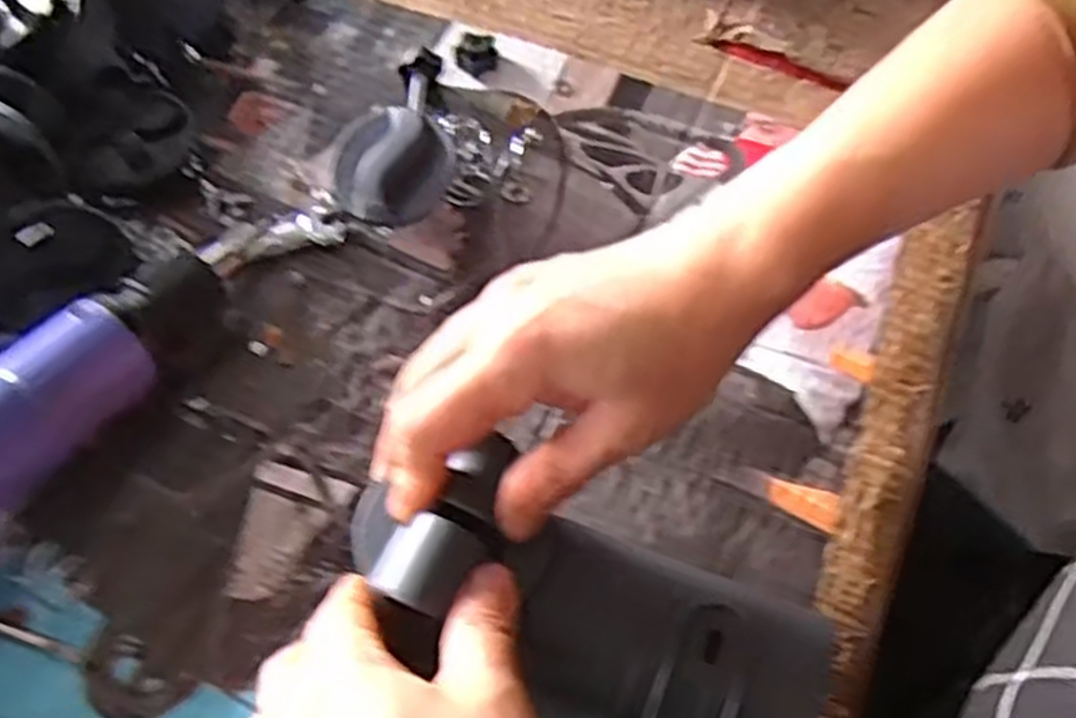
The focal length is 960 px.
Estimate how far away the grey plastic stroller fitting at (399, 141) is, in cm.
44.5
